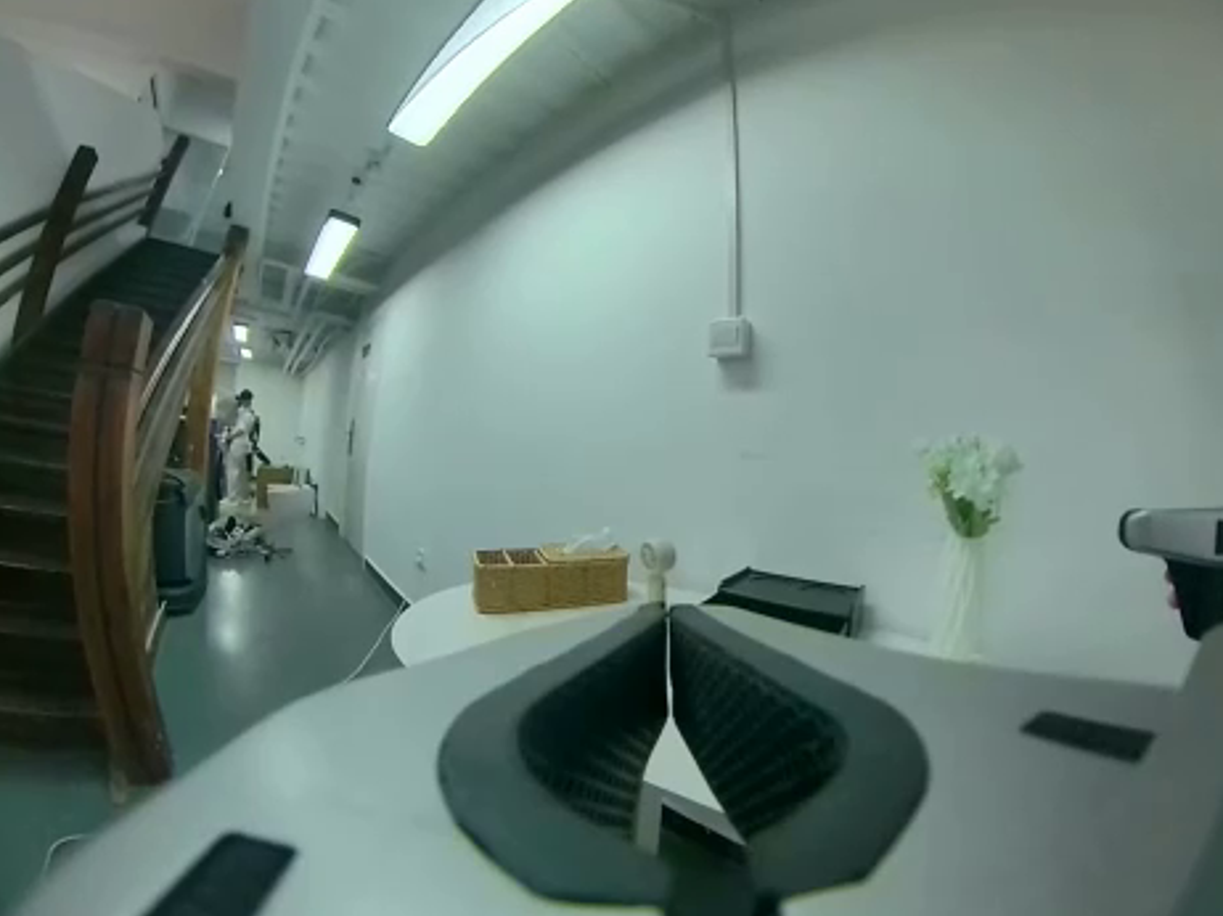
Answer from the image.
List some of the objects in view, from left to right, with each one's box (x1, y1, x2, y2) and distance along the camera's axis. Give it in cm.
- ceiling light: [304, 212, 360, 281], 214.2 cm
- wicker basket: [474, 545, 630, 614], 71.6 cm
- black tray: [707, 569, 863, 635], 58.0 cm
- white wall socket box: [709, 318, 752, 360], 88.4 cm
- white flower bouquet: [927, 437, 1022, 540], 40.8 cm

